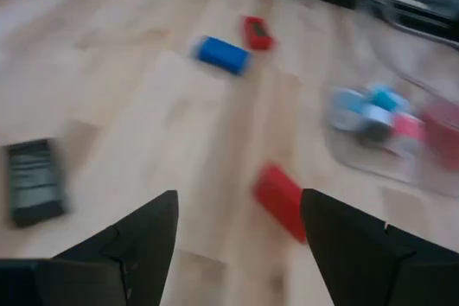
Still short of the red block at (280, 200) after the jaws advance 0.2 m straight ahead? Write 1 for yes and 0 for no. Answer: 0
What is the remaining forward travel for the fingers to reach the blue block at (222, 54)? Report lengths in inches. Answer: about 10.5 in
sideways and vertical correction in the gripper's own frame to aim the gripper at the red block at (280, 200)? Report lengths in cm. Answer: right by 3.7 cm, down by 5.3 cm
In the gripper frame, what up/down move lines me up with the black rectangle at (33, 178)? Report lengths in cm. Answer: down by 2.9 cm
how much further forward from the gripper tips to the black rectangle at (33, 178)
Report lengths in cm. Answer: about 8.2 cm
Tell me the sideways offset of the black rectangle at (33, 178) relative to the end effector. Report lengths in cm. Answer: left by 14.2 cm
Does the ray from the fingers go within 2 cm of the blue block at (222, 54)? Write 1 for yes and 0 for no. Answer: 0
